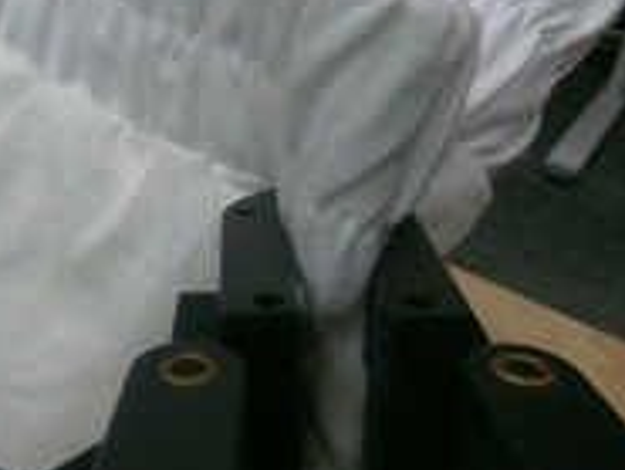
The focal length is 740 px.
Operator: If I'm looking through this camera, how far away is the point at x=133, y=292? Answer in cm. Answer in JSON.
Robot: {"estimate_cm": 12.5}
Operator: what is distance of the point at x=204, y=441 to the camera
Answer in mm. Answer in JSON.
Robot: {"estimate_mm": 61}
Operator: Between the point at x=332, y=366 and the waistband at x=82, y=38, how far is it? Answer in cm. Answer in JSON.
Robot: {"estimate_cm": 9.1}
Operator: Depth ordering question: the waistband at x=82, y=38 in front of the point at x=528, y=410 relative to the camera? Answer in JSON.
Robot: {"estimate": false}
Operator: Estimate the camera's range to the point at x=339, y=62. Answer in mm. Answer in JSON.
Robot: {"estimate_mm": 95}
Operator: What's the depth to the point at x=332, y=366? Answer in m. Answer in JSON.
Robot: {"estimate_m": 0.094}
